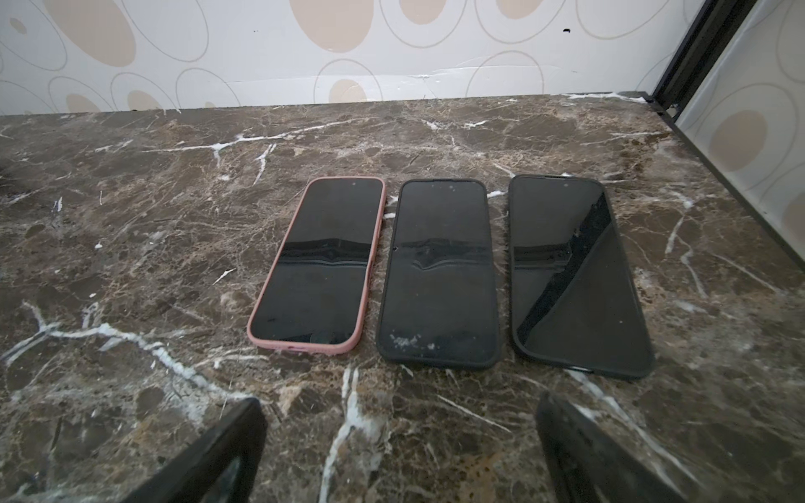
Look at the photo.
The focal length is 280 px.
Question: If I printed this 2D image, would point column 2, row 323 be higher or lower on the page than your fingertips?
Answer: Higher

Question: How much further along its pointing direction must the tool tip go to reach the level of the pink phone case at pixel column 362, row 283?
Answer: 0.099 metres

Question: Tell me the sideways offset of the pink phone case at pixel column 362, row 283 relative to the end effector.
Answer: Left: 0.025 metres

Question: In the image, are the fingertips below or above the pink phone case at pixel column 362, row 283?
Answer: Below

